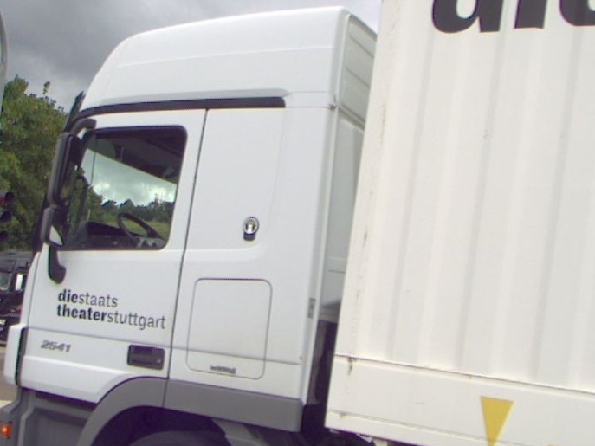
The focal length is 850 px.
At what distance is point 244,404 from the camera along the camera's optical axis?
4430 mm

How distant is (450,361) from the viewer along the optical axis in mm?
4029

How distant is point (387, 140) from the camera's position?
15.2 feet

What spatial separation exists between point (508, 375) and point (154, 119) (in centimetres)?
243

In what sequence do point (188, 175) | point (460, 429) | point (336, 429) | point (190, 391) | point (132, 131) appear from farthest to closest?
point (188, 175), point (132, 131), point (190, 391), point (336, 429), point (460, 429)

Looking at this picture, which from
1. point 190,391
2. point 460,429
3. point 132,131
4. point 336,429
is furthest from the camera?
point 132,131

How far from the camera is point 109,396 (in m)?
4.81

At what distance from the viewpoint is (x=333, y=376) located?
4.31m

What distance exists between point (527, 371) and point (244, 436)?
1916 millimetres

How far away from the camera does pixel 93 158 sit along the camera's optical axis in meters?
4.79

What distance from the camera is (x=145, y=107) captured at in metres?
5.05

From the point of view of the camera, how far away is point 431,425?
13.2 ft

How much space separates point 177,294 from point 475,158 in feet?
5.65

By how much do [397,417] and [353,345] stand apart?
0.43 m

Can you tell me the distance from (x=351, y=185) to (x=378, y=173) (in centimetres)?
23

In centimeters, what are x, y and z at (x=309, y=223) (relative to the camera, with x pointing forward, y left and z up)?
(447, -5, -1)

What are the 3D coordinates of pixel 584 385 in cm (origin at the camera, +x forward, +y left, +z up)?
(381, -122, -68)

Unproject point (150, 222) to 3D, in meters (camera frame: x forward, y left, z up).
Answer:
(5.24, 0.91, 0.01)

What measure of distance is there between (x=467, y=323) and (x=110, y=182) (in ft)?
7.21

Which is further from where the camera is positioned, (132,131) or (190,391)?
(132,131)

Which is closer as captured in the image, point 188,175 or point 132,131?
point 132,131

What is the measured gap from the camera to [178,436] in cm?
535

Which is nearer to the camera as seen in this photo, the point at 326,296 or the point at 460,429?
the point at 460,429
